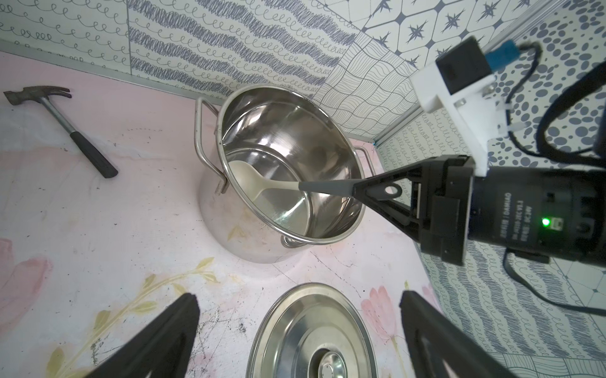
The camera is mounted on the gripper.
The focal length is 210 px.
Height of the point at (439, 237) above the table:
12 in
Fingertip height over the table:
11 in
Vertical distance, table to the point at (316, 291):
0 in
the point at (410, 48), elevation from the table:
11 in
